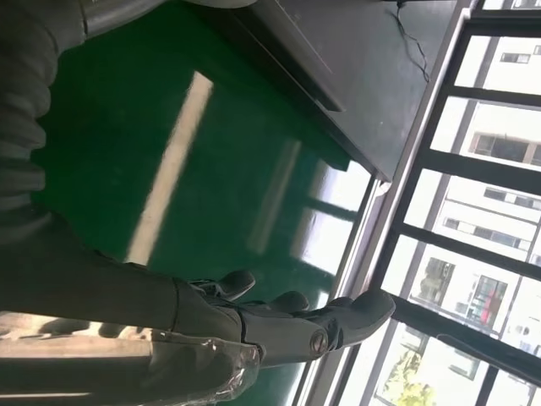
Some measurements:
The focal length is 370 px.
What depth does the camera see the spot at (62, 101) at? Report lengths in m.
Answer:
The distance between the lens and the spot at (62, 101) is 0.285 meters.
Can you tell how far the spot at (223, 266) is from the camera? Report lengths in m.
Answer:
The camera is separated from the spot at (223, 266) by 0.485 meters.
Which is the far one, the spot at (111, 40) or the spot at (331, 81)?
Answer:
Between the spot at (111, 40) and the spot at (331, 81), the object deeper in the scene is the spot at (331, 81).
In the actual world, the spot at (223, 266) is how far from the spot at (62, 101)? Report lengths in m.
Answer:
distance from the spot at (223, 266) to the spot at (62, 101) is roughly 0.274 meters
